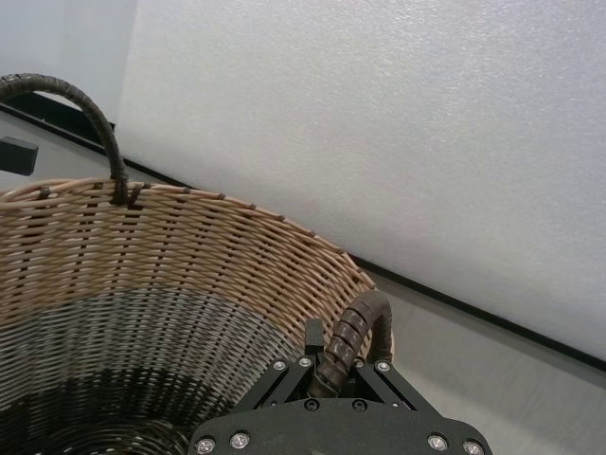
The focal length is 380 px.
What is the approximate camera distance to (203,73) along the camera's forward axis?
1.889 feet

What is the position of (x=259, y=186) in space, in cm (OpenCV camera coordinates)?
(-6.5, -6.5, 56.1)

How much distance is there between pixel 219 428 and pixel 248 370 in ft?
0.945

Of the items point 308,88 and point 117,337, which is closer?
point 117,337

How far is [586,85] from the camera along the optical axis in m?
0.391

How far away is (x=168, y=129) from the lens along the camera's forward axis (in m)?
0.617

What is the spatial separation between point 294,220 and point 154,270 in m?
0.233

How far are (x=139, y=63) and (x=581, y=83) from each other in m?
0.630

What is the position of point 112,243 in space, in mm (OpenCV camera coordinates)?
(-171, 12, 333)

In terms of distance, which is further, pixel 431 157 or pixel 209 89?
pixel 209 89

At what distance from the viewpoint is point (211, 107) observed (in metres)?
0.578

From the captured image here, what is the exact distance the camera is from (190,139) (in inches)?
23.65

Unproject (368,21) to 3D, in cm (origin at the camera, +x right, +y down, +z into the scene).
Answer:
(8.3, -26.2, 46.6)

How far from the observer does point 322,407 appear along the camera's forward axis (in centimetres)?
10.9

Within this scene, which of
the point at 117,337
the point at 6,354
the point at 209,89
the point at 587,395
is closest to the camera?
the point at 6,354

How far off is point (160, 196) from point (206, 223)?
0.166ft

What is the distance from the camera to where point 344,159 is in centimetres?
50.7

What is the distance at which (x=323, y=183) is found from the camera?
0.523m

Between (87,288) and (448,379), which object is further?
(448,379)

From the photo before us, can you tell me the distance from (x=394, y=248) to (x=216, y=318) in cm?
24.7

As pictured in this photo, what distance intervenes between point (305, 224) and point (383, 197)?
118 millimetres

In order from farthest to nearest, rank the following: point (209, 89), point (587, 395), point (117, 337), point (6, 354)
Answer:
point (209, 89)
point (587, 395)
point (117, 337)
point (6, 354)

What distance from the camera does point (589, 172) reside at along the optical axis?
1.321 ft
